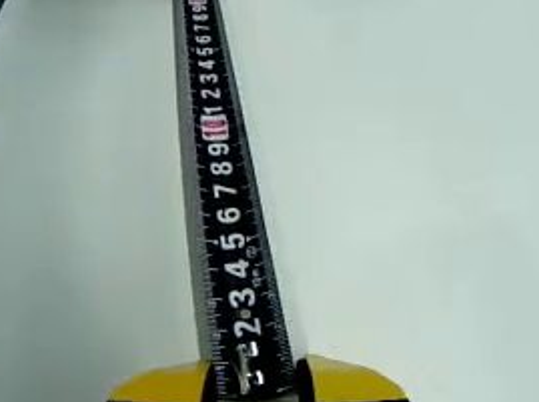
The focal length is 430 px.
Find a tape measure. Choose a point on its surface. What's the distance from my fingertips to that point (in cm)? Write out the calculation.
Where the fingertips would meet: at (257, 357), depth ≈ 12.5 cm
Tape measure: at (239, 297), depth ≈ 12.9 cm
Forward = object depth - fingertip depth = 12.9 - 12.5 = 0.4 cm
Right of the fingertips ≈ -0.6 cm
Down from the fingertips ≈ -2.0 cm
Straight-line distance = √(forward² + right² + down²) = √(0.4² + (-0.6)² + (-2.0)²) = 2.1 cm
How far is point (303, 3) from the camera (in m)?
0.235
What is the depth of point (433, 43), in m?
0.211
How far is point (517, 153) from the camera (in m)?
0.167
